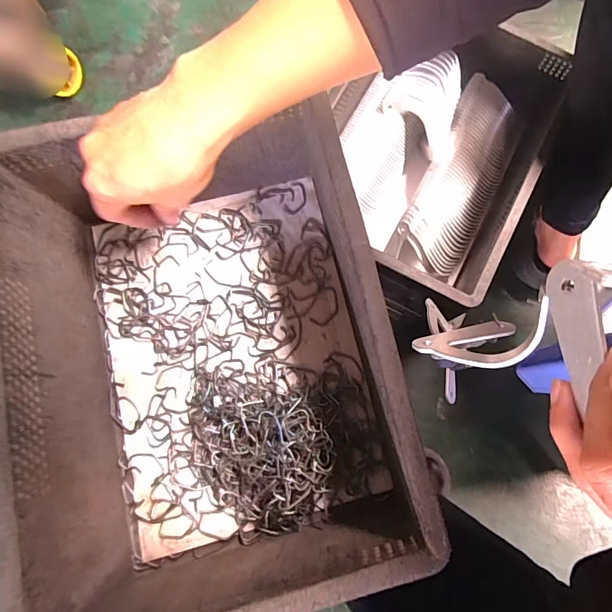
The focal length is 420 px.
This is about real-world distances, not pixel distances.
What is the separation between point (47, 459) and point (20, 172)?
205 mm

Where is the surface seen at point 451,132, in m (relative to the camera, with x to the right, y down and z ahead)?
(0.191, -0.223, 0.529)

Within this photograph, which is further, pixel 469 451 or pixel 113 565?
pixel 469 451

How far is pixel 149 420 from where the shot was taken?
374mm

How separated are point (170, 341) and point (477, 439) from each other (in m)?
0.45

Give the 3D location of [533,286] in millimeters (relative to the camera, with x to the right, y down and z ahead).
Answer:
(342, -28, 591)

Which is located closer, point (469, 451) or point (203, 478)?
point (203, 478)

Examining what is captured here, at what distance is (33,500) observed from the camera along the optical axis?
274mm

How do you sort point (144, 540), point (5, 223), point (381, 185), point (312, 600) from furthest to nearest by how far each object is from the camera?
point (381, 185) > point (144, 540) > point (5, 223) > point (312, 600)

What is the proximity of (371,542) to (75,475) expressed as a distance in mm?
209

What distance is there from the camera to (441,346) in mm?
260

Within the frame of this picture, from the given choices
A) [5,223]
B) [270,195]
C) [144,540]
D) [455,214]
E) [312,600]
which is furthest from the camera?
[455,214]

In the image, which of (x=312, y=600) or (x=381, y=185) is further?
(x=381, y=185)

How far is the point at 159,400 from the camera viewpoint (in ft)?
1.24

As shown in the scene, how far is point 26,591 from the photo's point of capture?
0.830 feet

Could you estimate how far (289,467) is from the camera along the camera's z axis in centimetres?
33.1

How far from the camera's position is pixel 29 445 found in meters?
0.28

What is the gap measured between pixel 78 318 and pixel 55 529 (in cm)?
15.7

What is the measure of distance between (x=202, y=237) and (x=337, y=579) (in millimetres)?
302

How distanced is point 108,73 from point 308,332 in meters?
0.68

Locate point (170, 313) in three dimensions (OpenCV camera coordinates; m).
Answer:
(-0.119, 0.008, 0.399)

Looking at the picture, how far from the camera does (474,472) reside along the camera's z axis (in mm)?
575

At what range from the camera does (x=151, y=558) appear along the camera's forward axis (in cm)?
34.9
